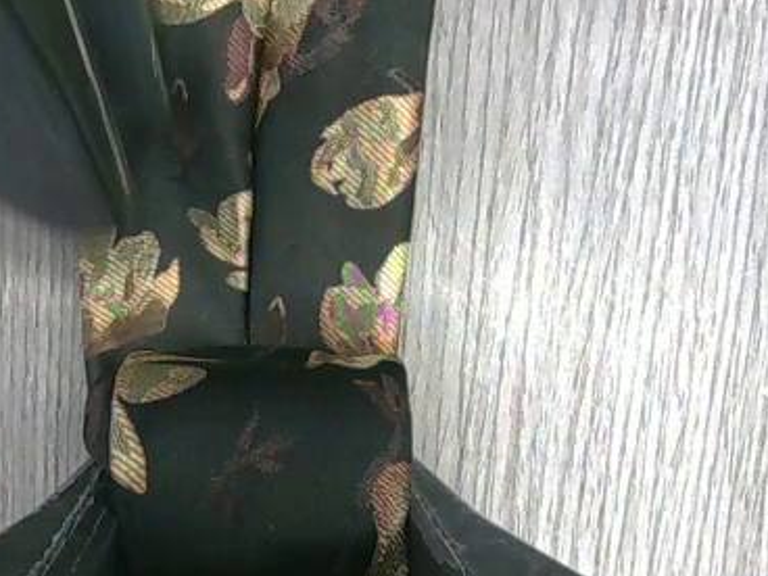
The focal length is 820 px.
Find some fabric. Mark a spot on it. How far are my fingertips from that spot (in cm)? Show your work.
Where the fingertips would meet: pixel (261, 466), depth ≈ 14.9 cm
Fabric: pixel (261, 236), depth ≈ 13.1 cm
Forward = object depth - fingertip depth = 13.1 - 14.9 = -1.8 cm
Right of the fingertips ≈ 0.1 cm
Down from the fingertips ≈ -3.9 cm
Distance = √(forward² + right² + down²) = √((-1.8)² + 0.1² + (-3.9)²) = 4.3 cm
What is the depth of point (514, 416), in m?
0.151
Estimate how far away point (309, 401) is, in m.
0.112
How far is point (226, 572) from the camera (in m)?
0.110
